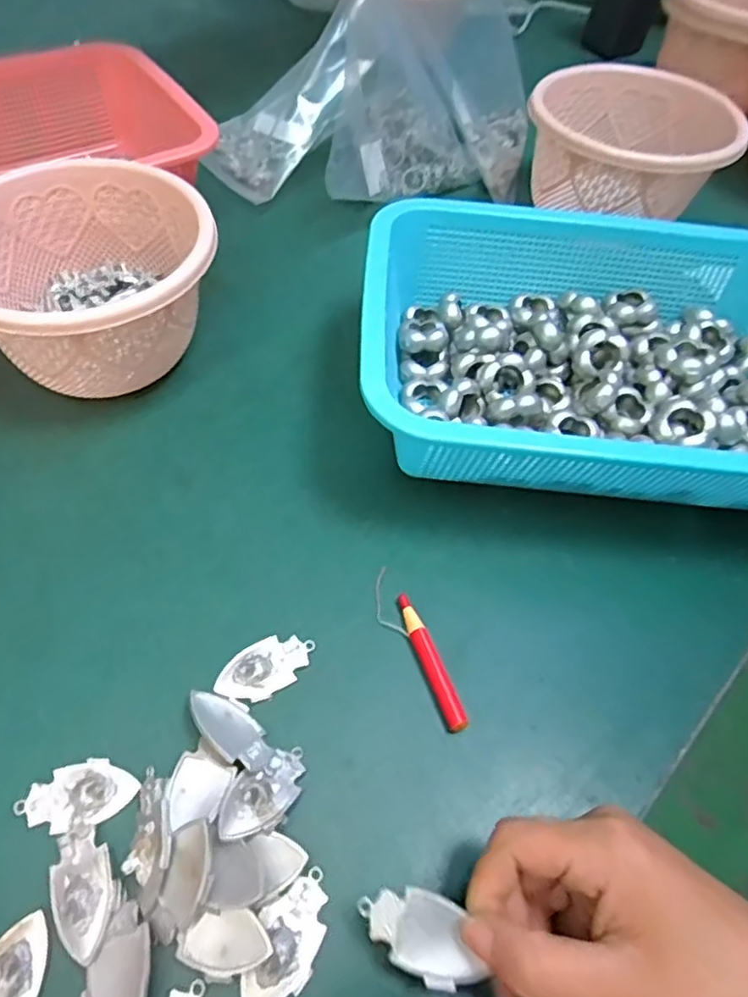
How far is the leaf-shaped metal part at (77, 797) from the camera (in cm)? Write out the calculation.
Edges: (15, 815), (138, 779)
True size across the line of sight: about 5.2 cm
Size in the image = sqrt((138 - 15)^2 + (815 - 779)^2) = 128 px
Focal length: about 630 px
Depth = focal length * true size / size in the image = 630 * 5.2 / 128 = 25.6 cm
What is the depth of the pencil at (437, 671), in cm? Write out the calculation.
Edges: (402, 594), (461, 731)
True size across the line of sight: about 7.0 cm
Size in the image = sqrt((461 - 402)^2 + (731 - 594)^2) = 149 px
Depth = focal length * true size / size in the image = 630 * 7.0 / 149 = 29.6 cm
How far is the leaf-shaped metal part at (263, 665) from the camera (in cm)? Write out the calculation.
Edges: (223, 696), (308, 640)
True size across the line of sight: about 4.7 cm
Size in the image = sqrt((308 - 223)^2 + (696 - 640)^2) = 102 px
Depth = focal length * true size / size in the image = 630 * 4.7 / 102 = 29.0 cm
